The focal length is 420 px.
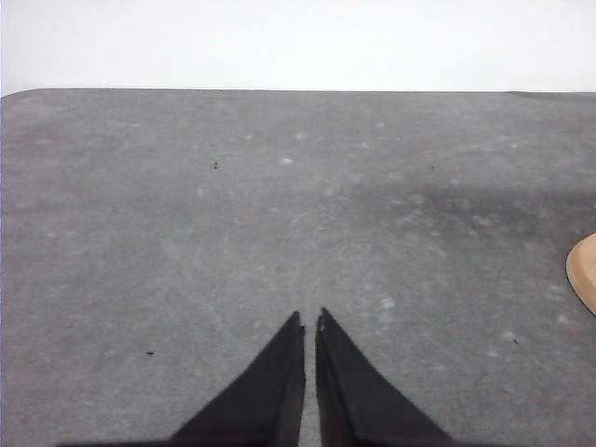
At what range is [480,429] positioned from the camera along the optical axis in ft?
0.708

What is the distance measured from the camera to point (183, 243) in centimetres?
34.3

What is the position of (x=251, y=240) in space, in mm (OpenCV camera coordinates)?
(-48, 15, 348)

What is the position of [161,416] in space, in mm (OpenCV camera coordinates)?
(-76, 100, 218)

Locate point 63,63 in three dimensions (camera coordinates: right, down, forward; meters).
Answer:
(-0.384, -0.248, 0.662)

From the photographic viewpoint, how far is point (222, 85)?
692mm

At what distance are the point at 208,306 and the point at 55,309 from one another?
0.324 feet

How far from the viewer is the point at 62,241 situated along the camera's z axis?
34.2 centimetres

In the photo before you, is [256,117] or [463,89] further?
[463,89]

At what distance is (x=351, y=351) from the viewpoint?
3.95 inches

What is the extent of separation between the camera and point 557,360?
253mm

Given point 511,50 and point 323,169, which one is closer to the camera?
point 323,169

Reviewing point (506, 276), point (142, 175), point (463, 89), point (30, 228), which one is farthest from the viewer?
point (463, 89)

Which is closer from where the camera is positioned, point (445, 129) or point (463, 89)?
point (445, 129)

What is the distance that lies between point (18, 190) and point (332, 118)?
0.382m

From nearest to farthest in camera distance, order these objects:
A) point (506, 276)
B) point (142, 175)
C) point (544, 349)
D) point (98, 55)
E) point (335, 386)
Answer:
1. point (335, 386)
2. point (544, 349)
3. point (506, 276)
4. point (142, 175)
5. point (98, 55)

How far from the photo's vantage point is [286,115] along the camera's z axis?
1.977 ft

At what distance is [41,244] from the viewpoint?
0.338 metres

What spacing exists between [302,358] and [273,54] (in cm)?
64.3

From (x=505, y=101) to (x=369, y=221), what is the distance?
0.438 meters

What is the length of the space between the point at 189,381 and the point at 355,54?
1.907 ft

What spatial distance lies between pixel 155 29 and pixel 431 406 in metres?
0.640

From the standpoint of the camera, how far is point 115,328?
26.7 cm
